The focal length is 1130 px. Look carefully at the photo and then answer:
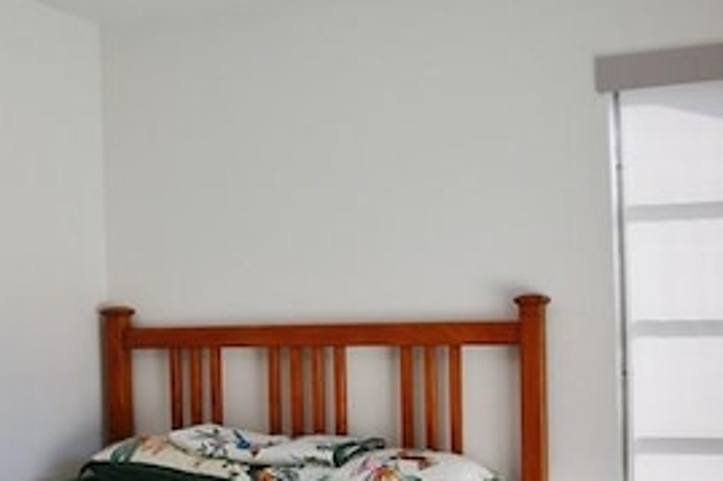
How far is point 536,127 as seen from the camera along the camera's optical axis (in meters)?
3.49

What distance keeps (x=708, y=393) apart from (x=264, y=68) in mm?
1746

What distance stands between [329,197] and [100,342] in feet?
3.32

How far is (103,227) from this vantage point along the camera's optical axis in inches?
160

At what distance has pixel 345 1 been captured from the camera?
12.3ft

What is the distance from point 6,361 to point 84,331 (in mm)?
425

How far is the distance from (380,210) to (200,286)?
72cm

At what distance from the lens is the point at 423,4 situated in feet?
12.0

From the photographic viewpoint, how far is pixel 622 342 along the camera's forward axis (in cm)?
336

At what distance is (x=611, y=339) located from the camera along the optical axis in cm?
335

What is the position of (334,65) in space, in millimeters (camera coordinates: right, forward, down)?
(-94, 3751, -566)

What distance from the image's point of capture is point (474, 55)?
358 centimetres

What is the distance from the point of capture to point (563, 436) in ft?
11.1

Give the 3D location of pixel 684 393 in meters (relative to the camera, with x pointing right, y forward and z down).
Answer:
(0.91, 3.30, 0.44)

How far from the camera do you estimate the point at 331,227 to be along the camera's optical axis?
3729mm

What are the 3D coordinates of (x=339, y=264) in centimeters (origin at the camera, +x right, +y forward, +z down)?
(-7, 371, 8)

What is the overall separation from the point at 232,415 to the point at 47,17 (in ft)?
4.96

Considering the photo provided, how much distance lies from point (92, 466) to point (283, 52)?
1.51m
